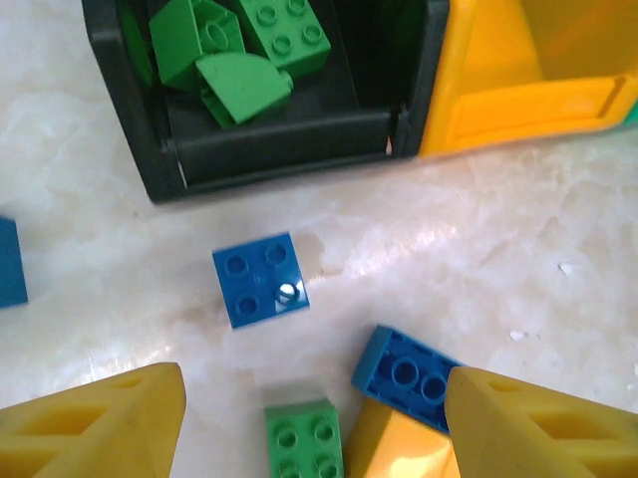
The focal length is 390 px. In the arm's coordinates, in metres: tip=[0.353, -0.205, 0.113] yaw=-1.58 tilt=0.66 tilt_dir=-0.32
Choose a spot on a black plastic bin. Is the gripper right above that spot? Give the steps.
Black plastic bin: pixel (279, 149)
Going straight down, the gripper lands at: (268, 346)
Offset right in the image ≈ -0.002 m
Offset up in the image ≈ 0.083 m
Image right, in the arm's axes = (cos(yaw), sin(yaw)) = (cos(-1.58), sin(-1.58)) = (-0.009, -1.000)
Image up, in the arm's axes = (-sin(yaw), cos(yaw)) = (1.000, -0.009)
Move = offset right × image right + offset up × image up = -0.002 × (-0.009, -1.000) + 0.083 × (1.000, -0.009) = (0.083, 0.001) m
New position = tip + move = (0.353, -0.205) + (0.083, 0.001) = (0.436, -0.204) m
Length of the move = √(0.083² + 0.001²) = 0.083 m
Lined up (within 0.02 m)? 0.083 ≥ 0.02, so no
